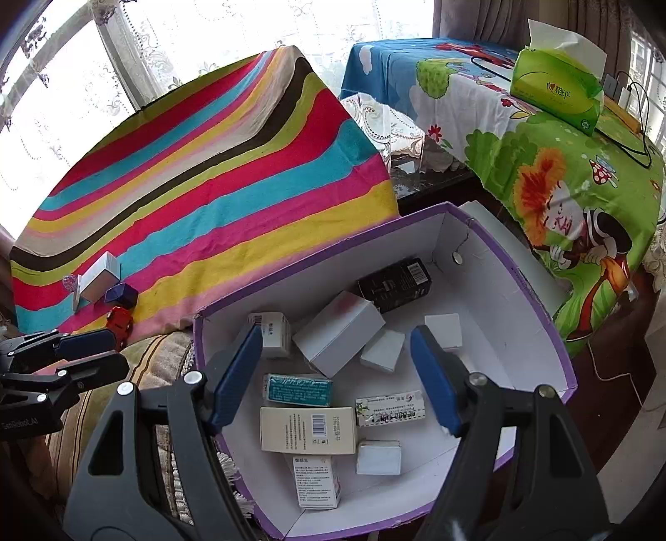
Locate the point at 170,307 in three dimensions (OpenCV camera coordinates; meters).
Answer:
(-0.192, 0.056, 0.246)

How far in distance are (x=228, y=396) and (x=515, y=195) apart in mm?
373

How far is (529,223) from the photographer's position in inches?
10.66

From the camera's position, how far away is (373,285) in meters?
0.300

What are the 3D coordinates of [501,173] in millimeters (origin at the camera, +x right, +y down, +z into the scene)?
(227, -117, 287)

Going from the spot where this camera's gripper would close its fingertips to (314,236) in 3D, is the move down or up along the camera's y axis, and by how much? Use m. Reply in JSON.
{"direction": "up", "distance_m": 0.060}

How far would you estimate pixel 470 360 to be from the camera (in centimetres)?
26.7

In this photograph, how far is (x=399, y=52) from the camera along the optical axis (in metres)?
0.367

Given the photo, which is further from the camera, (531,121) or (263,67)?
(263,67)

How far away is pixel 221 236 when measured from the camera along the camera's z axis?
11.61 inches

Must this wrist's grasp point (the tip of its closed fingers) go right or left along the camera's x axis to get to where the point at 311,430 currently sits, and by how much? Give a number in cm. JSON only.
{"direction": "left", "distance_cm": 2.7}

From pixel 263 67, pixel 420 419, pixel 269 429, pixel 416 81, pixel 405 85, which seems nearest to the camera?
pixel 269 429

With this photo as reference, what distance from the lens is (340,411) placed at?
8.57 inches

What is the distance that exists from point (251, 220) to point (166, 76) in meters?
0.595

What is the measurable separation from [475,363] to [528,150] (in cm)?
27.0

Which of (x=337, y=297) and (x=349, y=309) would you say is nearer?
(x=349, y=309)

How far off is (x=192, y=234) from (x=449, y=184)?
1.026 meters

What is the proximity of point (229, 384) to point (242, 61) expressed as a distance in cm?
74.4

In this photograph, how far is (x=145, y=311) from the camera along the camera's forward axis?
0.824ft

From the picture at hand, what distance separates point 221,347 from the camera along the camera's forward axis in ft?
0.813

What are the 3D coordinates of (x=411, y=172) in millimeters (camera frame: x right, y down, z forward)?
(325, -381, 1059)

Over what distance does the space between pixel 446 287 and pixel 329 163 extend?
231 millimetres

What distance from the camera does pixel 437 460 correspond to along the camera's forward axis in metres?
0.203

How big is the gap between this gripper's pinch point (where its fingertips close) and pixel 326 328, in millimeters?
143

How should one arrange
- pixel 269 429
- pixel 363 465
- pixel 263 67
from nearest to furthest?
pixel 363 465, pixel 269 429, pixel 263 67

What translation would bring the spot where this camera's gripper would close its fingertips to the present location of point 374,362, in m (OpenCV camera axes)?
(0.039, 0.074, 0.126)
